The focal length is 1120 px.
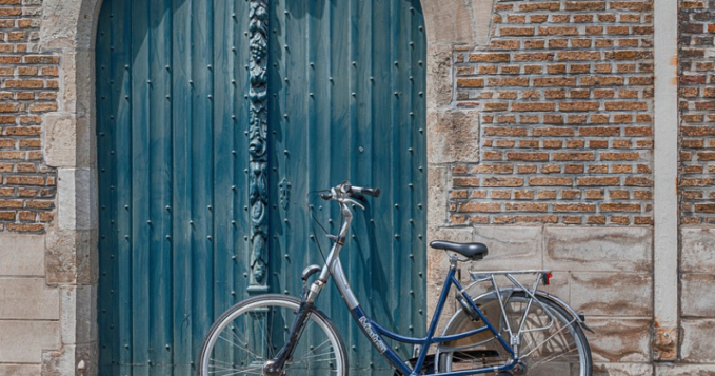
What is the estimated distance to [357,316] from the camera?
6.32 meters

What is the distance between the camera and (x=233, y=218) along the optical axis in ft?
22.4

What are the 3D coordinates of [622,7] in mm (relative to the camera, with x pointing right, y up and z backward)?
(1511, 1026, -6314)

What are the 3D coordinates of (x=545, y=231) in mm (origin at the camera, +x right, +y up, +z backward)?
(1077, -247, -6359)

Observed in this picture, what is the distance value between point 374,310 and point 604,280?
4.54ft

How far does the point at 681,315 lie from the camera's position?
6.27 metres

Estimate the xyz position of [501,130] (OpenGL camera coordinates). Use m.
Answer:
(0.83, 0.33, -6.41)

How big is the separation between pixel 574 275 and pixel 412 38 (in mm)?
1690

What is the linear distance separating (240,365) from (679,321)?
2.62 metres

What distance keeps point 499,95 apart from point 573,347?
1.49 meters

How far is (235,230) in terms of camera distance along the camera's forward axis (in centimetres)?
683

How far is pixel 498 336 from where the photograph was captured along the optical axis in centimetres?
616

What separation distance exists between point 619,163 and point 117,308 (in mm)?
3170

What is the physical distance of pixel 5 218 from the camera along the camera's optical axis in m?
6.86

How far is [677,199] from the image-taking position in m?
6.27

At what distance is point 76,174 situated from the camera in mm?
6774

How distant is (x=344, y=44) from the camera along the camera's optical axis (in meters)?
6.71

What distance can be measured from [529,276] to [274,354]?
1.62 metres
